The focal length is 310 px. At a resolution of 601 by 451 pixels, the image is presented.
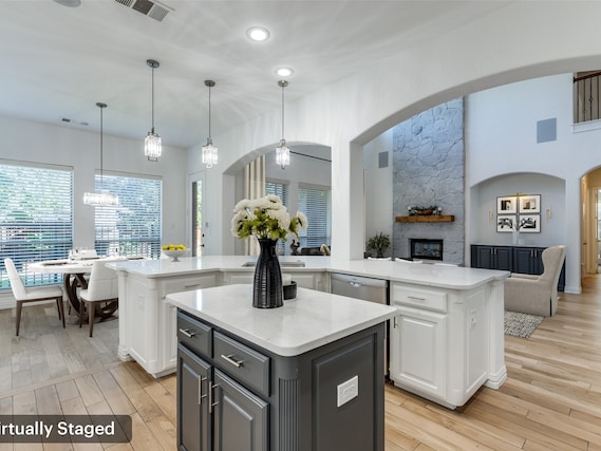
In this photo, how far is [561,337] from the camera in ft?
12.1

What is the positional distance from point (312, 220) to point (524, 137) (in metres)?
5.14

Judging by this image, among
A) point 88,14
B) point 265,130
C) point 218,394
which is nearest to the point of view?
point 218,394

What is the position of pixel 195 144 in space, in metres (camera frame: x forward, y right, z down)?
(6.42, -2.14, -1.66)

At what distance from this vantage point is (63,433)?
2.08 metres

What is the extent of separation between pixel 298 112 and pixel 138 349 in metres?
3.25

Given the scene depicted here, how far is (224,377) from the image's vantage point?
1.34 m

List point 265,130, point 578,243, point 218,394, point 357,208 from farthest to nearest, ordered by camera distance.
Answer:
point 578,243 → point 265,130 → point 357,208 → point 218,394

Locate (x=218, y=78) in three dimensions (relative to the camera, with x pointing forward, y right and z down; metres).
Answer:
(3.52, -0.92, -1.65)

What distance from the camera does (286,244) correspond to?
7966mm

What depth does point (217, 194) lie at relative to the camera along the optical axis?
18.6 ft

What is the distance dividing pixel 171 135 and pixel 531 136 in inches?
291

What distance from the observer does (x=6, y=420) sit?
219 cm

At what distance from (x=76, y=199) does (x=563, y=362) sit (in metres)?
7.26

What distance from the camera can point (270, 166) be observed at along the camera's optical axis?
23.5ft

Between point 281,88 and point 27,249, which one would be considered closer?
point 281,88

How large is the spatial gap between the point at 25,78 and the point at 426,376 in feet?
16.7

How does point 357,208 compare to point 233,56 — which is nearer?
point 233,56

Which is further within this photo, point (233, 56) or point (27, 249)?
point (27, 249)

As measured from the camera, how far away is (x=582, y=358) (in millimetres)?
3094

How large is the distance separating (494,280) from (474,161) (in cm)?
593

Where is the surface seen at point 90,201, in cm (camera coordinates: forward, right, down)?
(480, -320, -37)

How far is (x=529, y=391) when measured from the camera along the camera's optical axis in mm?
2512
